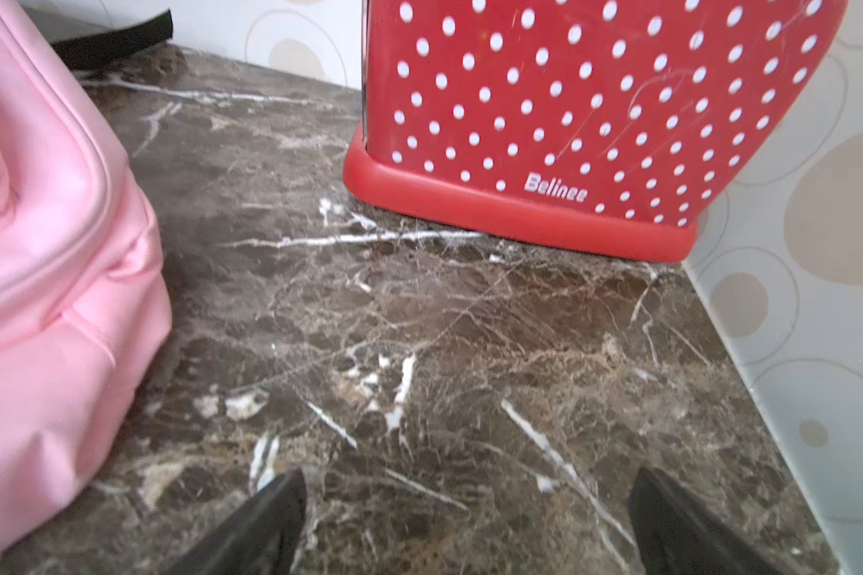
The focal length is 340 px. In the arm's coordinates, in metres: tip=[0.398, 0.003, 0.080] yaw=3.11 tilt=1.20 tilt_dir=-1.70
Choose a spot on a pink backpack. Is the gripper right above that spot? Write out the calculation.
Pink backpack: pixel (73, 293)
Spot straight below the gripper: (429, 535)
Gap right in the picture ≈ -0.149 m
Gap up in the picture ≈ 0.060 m
Picture right, in the arm's axes = (cos(yaw), sin(yaw)) = (cos(3.11), sin(3.11)) = (-1.000, 0.032)
Picture up, in the arm's axes = (-sin(yaw), cos(yaw)) = (-0.032, -1.000)
Move = gap right · picture right + gap up · picture up = -0.149 · (-1.000, 0.032) + 0.060 · (-0.032, -1.000) = (0.147, -0.065) m
New position = tip + move = (0.398, 0.003) + (0.147, -0.065) = (0.545, -0.062) m
Length of the move = √(0.147² + (-0.065)²) = 0.161 m
Lined up (within 0.02 m)? 0.161 ≥ 0.02, so no
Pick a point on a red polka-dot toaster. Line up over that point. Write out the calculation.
Red polka-dot toaster: pixel (568, 114)
Spot straight below the gripper: (429, 535)
Gap right in the picture ≈ 0.050 m
Gap up in the picture ≈ 0.182 m
Picture right, in the arm's axes = (cos(yaw), sin(yaw)) = (cos(3.11), sin(3.11)) = (-1.000, 0.032)
Picture up, in the arm's axes = (-sin(yaw), cos(yaw)) = (-0.032, -1.000)
Move = gap right · picture right + gap up · picture up = 0.050 · (-1.000, 0.032) + 0.182 · (-0.032, -1.000) = (-0.056, -0.180) m
New position = tip + move = (0.398, 0.003) + (-0.056, -0.180) = (0.342, -0.177) m
Length of the move = √((-0.056)² + (-0.180)²) = 0.189 m
Lined up to begin with (within 0.02 m)? 0.189 ≥ 0.02, so no
